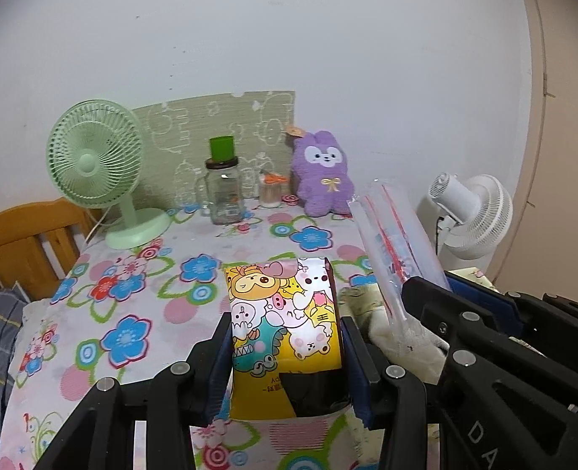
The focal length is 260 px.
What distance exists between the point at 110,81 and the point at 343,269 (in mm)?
695

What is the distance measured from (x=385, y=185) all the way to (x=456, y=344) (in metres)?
0.11

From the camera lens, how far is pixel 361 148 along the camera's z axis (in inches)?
27.15

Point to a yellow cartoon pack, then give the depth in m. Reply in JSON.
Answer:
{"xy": [283, 325], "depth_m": 0.098}

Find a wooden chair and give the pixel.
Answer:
[22,245]

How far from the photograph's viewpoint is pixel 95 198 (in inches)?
15.27

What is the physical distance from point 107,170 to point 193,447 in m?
0.44

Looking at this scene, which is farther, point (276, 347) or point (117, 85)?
point (117, 85)

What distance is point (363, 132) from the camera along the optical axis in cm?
66.7

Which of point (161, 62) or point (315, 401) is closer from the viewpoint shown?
point (315, 401)

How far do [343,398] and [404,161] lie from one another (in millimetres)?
790

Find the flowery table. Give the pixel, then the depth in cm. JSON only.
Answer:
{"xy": [126, 296], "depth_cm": 35.8}

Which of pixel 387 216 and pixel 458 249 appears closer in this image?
pixel 387 216

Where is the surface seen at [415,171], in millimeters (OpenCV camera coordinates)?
(410, -213, 758)

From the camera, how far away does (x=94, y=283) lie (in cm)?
38.0

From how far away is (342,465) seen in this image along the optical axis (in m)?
0.16

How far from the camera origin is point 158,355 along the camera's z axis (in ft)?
0.89

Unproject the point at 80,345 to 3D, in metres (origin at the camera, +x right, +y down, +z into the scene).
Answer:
(-0.304, 0.155, 0.260)

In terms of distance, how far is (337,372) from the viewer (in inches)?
3.49

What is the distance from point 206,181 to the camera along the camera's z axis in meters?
0.52
